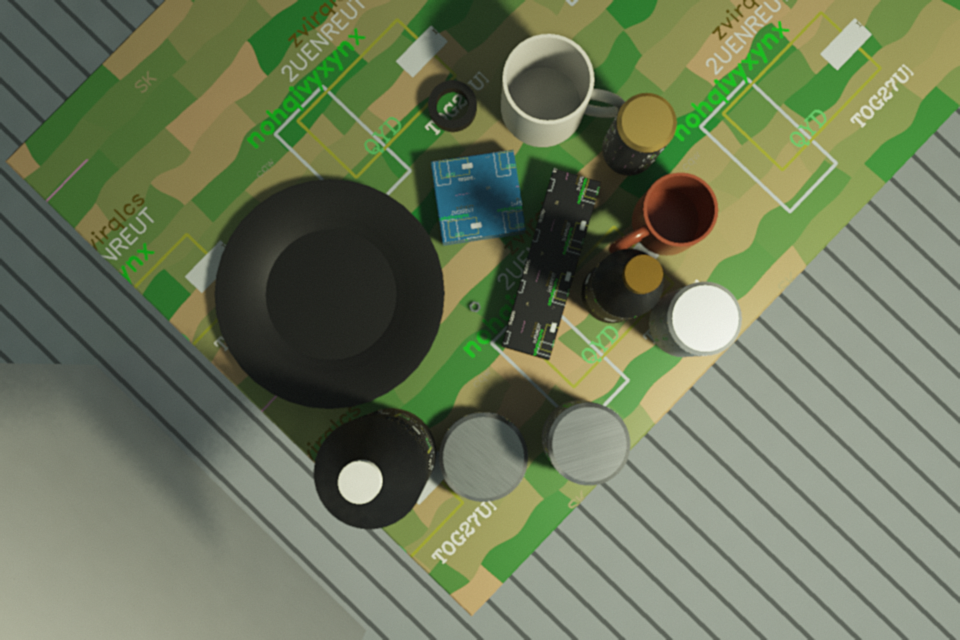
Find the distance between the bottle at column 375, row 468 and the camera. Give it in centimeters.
85 cm

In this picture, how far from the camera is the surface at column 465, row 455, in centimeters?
113 cm

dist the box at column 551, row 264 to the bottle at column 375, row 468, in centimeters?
35 cm

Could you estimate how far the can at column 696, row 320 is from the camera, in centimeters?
104 cm

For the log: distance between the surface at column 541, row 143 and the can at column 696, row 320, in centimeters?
24 cm

